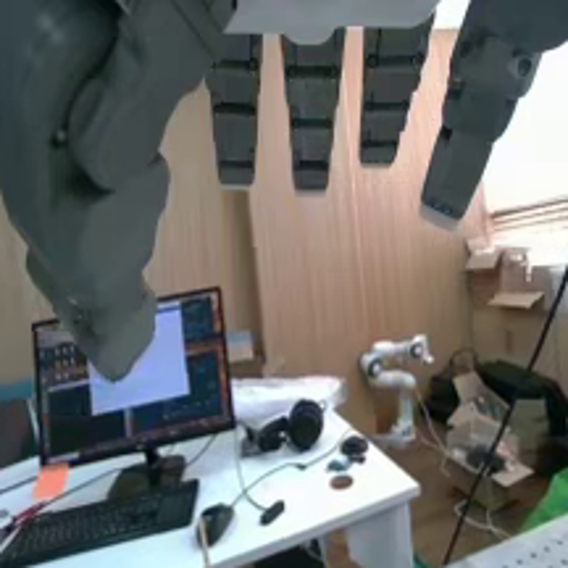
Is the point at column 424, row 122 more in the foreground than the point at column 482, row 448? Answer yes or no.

no

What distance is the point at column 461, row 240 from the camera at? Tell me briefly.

Close to 3.14 metres.

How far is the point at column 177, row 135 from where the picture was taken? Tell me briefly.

It's 2.69 metres away.

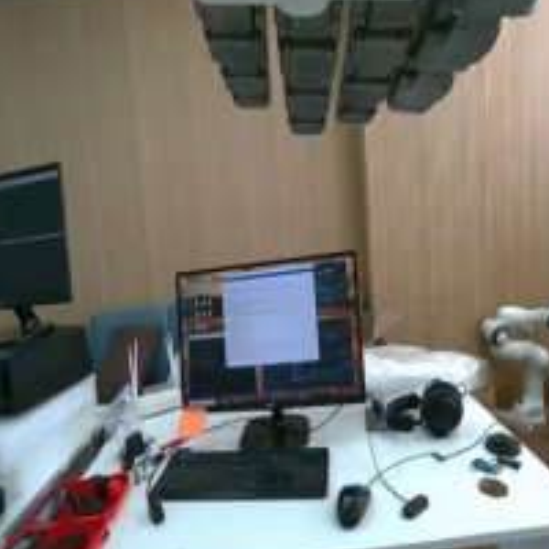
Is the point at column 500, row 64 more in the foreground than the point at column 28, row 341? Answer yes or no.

no

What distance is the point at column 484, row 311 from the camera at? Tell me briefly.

Close to 2.62 metres.

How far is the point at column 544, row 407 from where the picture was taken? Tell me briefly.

It's 2.69 metres away.

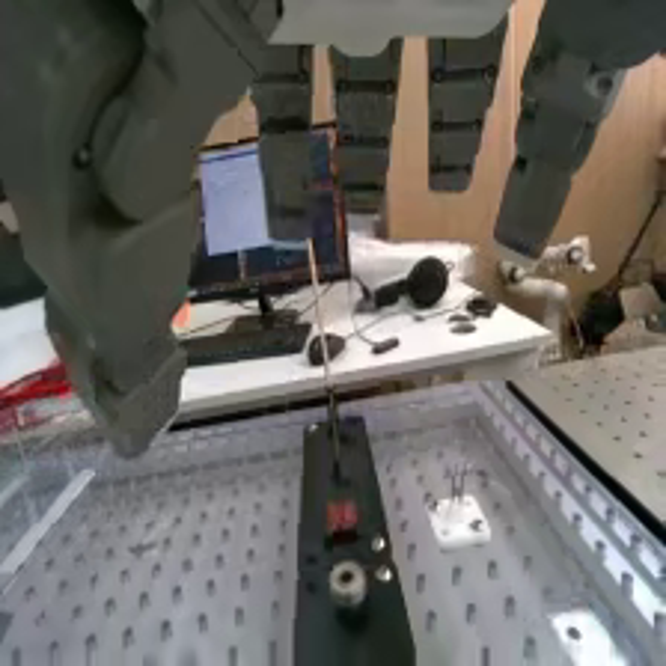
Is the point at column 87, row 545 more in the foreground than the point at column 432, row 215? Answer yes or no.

yes

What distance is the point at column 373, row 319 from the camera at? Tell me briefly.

Close to 1.10 metres.

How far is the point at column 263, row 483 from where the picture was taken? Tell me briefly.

It's 0.40 metres away.

